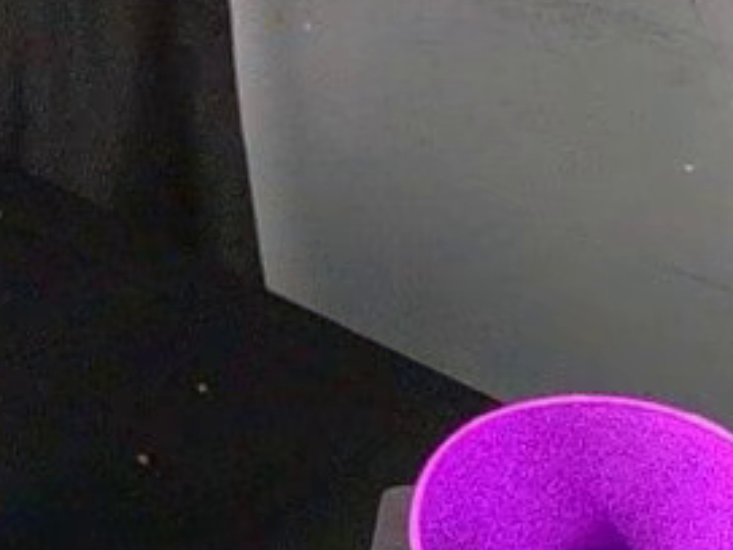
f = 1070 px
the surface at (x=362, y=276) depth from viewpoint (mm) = 1090
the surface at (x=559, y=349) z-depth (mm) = 947
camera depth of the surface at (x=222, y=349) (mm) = 640
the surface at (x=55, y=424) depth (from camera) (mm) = 588
